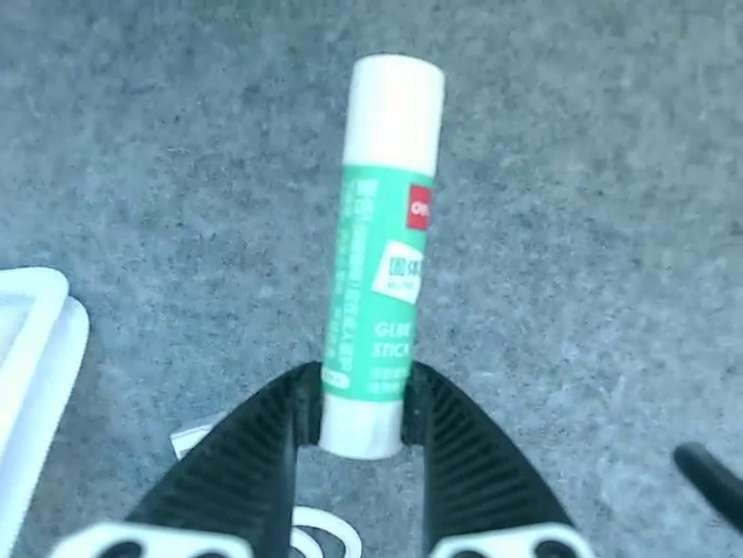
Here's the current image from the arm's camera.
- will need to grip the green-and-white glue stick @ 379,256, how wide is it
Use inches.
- I'd put it at 0.8 in.
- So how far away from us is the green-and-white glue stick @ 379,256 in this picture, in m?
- It's roughly 0.115 m from the lens.
